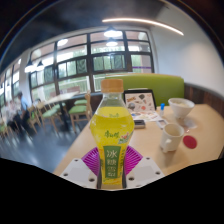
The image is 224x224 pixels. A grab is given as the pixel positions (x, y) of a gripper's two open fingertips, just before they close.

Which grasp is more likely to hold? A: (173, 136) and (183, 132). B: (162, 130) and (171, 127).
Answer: A

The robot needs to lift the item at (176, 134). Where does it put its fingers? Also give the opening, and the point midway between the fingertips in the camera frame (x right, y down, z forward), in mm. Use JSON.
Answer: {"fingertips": [[161, 133], [182, 139]], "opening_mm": 90, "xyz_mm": [206, 86, 240]}

